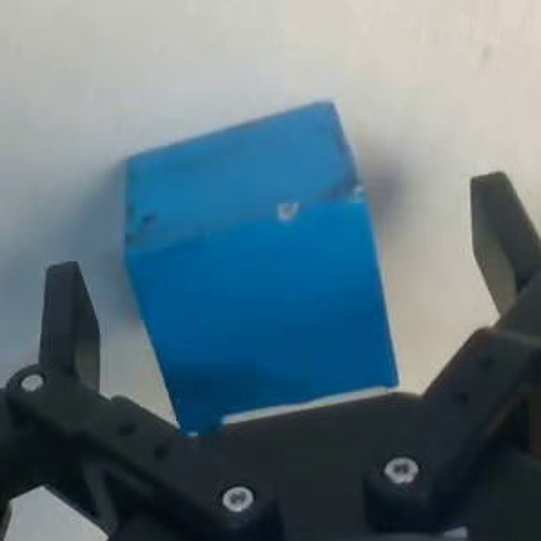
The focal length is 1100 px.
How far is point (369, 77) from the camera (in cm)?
25.1
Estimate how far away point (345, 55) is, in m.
0.249
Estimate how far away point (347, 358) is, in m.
0.237
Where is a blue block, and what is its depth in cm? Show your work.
Position in the image: (251, 255)
Edge pixels: (136, 296), (373, 240)
Apparent size = sqrt((373 - 136)**2 + (296 - 240)**2) = 244 px
Physical size ~ 4.9 cm
Distance = focal length * physical size / apparent size = 1100 * 4.9 / 244 = 22.1 cm
